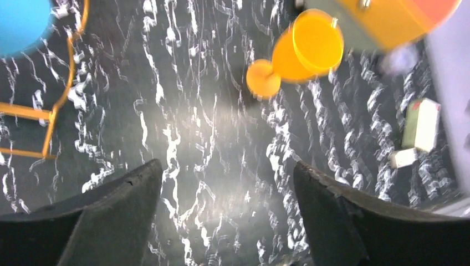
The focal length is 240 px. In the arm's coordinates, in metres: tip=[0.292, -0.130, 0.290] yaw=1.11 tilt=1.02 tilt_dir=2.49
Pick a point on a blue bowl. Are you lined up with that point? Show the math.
Blue bowl: at (26, 19)
Where the gripper would land if lowered vertically: (181, 162)
Gap right in the picture ≈ -0.142 m
Gap up in the picture ≈ 0.111 m
Picture right, in the arm's axes = (cos(yaw), sin(yaw)) = (cos(1.11), sin(1.11)) = (0.445, 0.896)
Picture up, in the arm's axes = (-sin(yaw), cos(yaw)) = (-0.896, 0.445)
Move = gap right * picture right + gap up * picture up = -0.142 * (0.445, 0.896) + 0.111 * (-0.896, 0.445) = (-0.163, -0.078) m
New position = tip + move = (0.292, -0.130) + (-0.163, -0.078) = (0.129, -0.208) m
Distance to move = sqrt((-0.163)^2 + (-0.078)^2) = 0.181 m
Lined up (within 0.02 m)? 0.181 >= 0.02, so no
